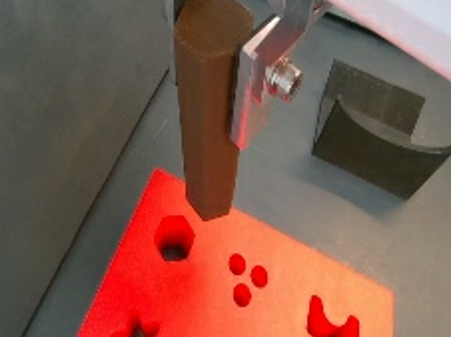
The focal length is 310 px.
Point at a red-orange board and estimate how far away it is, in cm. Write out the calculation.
Location: (290, 326)
Opposite edges: (98, 292), (390, 292)
Size in the image = 390 - 98 = 292 px
True size ≈ 24.7 cm
Depth = focal length × true size / size in the image = 310 × 24.7 / 292 = 26.2 cm
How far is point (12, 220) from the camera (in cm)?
27.4
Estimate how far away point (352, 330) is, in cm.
25.9
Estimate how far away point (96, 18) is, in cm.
35.1
